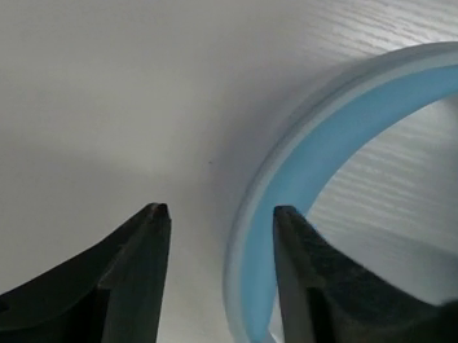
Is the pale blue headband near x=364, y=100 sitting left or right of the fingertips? right
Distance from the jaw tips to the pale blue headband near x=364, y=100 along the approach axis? 0.055 m
